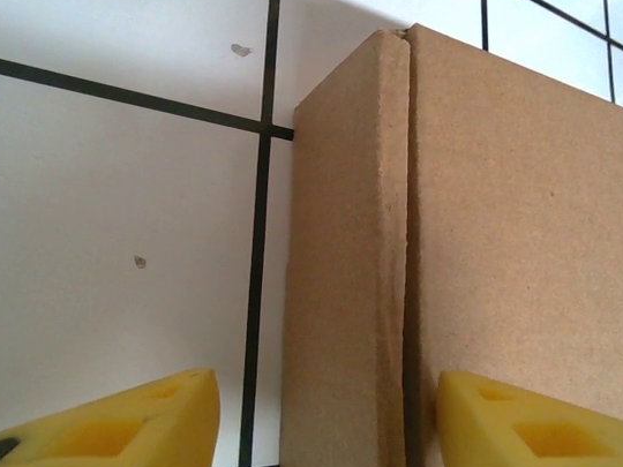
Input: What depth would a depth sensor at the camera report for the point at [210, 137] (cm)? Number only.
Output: 13.2
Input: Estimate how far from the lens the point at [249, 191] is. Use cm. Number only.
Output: 13.6
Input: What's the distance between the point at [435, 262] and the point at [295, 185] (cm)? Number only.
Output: 5.5
